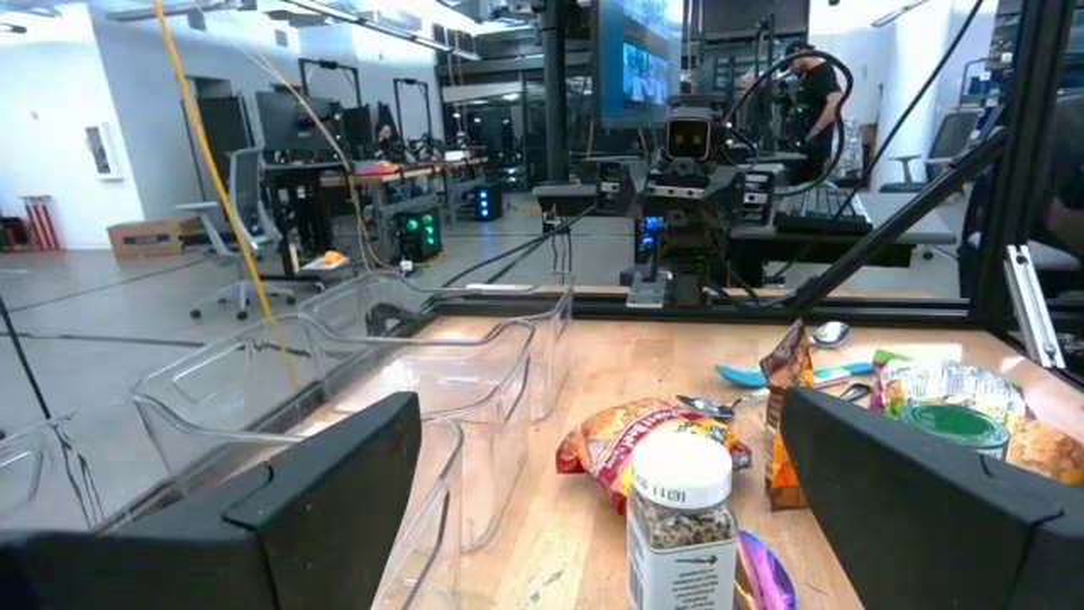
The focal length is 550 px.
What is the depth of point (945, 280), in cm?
82.5
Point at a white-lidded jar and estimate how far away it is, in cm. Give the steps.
Position in the image: (683, 524)
Edge pixels: (627, 520), (734, 520)
Apparent size = 734 − 627 = 107 px
Physical size ≈ 4.8 cm
Depth = focal length × physical size / apparent size = 550 × 4.8 / 107 = 24.7 cm
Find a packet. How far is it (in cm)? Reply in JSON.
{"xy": [600, 441], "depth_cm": 41.0}
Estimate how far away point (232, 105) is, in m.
4.53
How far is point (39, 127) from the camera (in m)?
5.03
